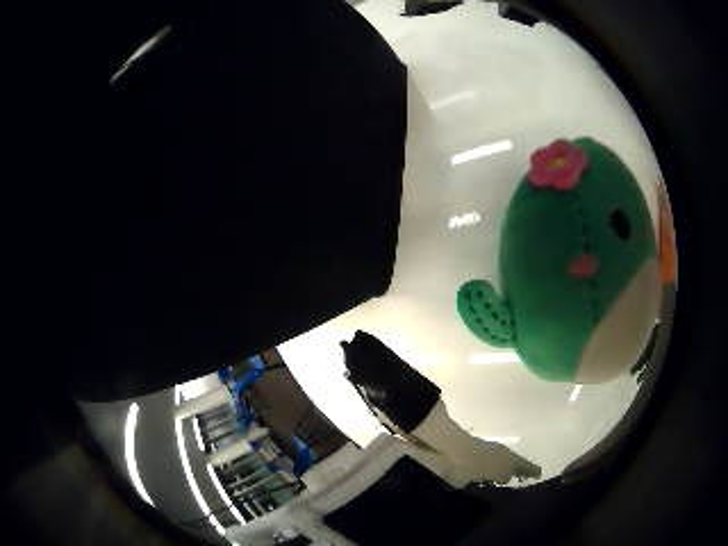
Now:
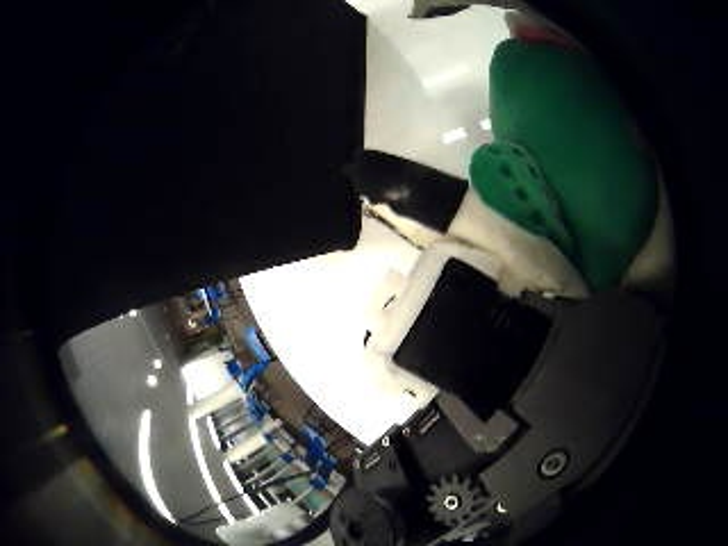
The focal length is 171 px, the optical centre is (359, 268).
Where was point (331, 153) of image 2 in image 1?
[381, 232]
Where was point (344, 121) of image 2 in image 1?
[391, 202]
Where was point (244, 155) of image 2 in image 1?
[334, 244]
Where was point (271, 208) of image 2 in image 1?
[346, 279]
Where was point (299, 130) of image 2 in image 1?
[365, 219]
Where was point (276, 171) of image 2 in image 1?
[351, 253]
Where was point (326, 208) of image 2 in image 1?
[374, 272]
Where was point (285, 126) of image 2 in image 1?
[358, 217]
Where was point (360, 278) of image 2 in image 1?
[388, 317]
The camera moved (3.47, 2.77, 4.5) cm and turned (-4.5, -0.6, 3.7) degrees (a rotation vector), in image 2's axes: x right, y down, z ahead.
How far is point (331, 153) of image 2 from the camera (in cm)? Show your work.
Match in image 1: (381, 232)
Lens distortion: too large to triangulate
Depth by eye ≈ 9.1 cm
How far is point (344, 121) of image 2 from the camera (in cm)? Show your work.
Match in image 1: (391, 202)
Lens distortion: too large to triangulate
Depth by eye ≈ 9.1 cm
